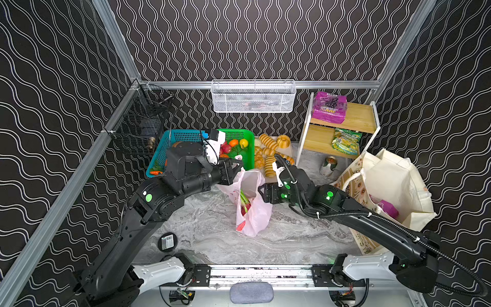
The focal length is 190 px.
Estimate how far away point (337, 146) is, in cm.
96.9
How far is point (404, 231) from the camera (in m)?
0.428
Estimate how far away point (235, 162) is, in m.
0.535
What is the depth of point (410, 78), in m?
0.785
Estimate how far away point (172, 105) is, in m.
1.070
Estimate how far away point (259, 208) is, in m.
0.745
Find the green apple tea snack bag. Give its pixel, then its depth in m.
(346, 141), 0.974 m
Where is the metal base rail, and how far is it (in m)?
(318, 276), 0.752 m
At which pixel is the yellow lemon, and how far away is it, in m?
(243, 143), 1.159 m
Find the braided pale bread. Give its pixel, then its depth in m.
(258, 151), 1.131 m
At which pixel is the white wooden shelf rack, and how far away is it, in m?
(362, 118), 0.871 m
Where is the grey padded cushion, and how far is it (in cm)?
(240, 291), 70.3 cm
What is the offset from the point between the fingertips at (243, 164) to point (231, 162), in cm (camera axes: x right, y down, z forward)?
-2.8, -0.5, -8.9
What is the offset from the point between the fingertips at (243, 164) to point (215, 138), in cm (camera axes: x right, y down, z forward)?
-7.2, -6.8, -7.2
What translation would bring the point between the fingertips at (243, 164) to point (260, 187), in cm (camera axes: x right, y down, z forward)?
5.9, 8.2, 9.4
